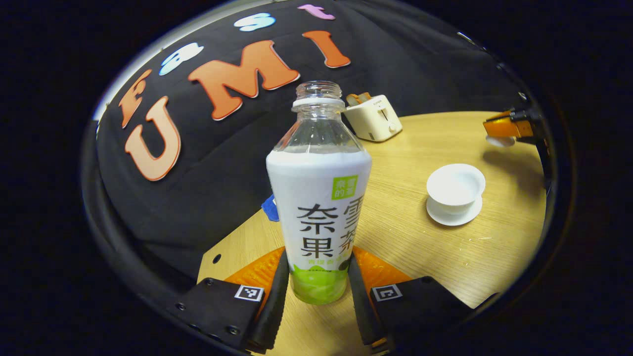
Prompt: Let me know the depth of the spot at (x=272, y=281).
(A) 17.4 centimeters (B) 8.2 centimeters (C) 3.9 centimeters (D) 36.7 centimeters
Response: (B)

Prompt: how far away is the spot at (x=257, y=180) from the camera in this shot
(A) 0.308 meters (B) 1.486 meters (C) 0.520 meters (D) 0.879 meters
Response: (C)

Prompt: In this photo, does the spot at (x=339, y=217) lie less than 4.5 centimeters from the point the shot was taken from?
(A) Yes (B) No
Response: (B)

